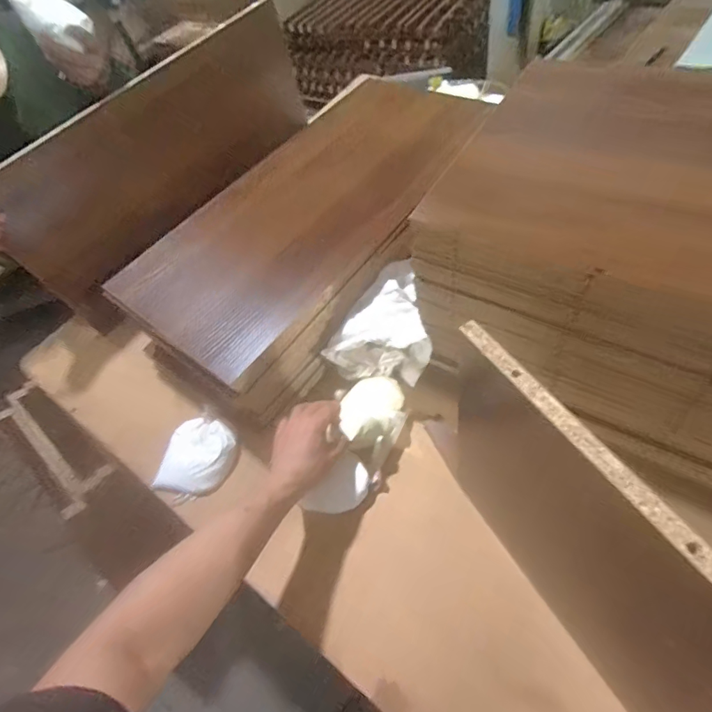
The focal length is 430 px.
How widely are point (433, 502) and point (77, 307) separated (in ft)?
2.638

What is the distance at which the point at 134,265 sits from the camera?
719mm

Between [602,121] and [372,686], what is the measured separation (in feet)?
2.333

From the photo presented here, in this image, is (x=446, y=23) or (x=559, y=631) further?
(x=446, y=23)

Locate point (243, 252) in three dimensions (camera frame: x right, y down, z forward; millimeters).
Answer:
(-180, -165, 686)

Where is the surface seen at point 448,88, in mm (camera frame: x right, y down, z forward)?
(244, -700, 1126)

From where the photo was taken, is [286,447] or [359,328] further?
[359,328]

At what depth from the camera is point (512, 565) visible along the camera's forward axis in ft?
1.820

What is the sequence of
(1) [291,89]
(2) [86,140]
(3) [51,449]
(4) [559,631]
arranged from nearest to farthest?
(4) [559,631], (2) [86,140], (3) [51,449], (1) [291,89]

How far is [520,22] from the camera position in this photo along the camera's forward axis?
6.372 ft

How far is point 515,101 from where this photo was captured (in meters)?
0.511

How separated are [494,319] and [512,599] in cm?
34.7

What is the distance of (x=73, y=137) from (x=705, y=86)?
2.984 feet

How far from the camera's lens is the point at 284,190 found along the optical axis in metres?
0.770

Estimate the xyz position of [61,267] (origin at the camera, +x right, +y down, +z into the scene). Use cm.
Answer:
(-58.9, -17.7, 85.9)

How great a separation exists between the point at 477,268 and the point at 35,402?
1.137m

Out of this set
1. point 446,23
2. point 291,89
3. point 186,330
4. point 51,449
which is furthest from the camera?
point 446,23

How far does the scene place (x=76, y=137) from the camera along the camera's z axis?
73.6 cm

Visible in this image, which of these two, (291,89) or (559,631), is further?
(291,89)

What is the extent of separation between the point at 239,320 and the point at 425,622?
461 mm

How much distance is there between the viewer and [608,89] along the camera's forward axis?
49.5 centimetres

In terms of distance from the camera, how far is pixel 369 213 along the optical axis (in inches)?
27.10

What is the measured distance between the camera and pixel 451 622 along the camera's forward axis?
0.531m
